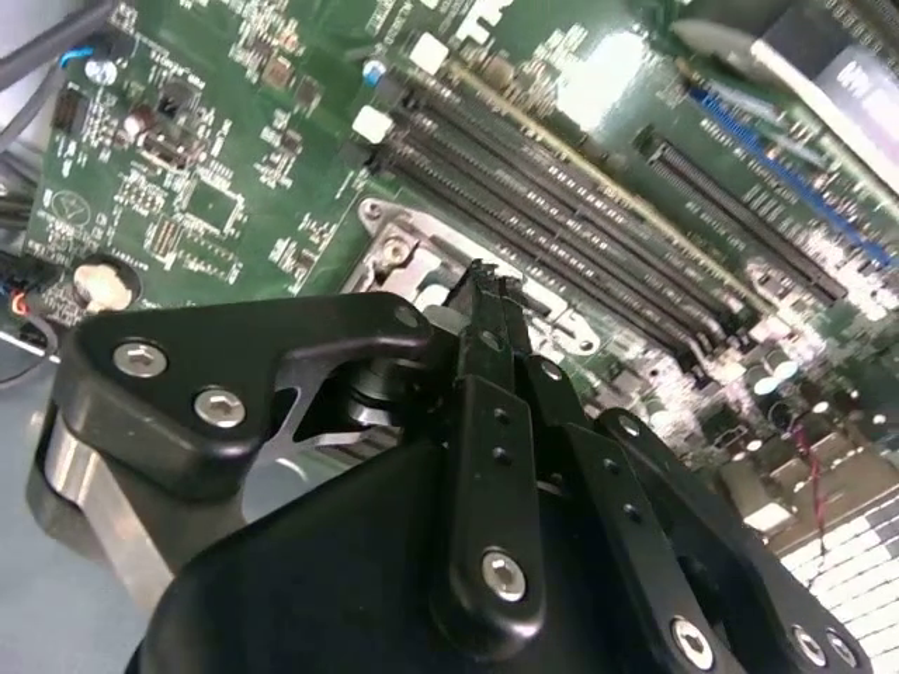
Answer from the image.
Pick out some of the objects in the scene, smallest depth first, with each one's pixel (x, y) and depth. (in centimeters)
- black cable: [49, 45]; 13.1 cm
- black RAM slot: [665, 157]; 16.3 cm
- black RAM slot: [524, 159]; 17.0 cm
- green circuit board: [211, 164]; 17.7 cm
- black RAM slot: [519, 198]; 17.8 cm
- black RAM slot: [455, 197]; 17.8 cm
- red wire: [18, 306]; 18.6 cm
- black cable: [45, 329]; 19.7 cm
- red wire: [805, 451]; 22.2 cm

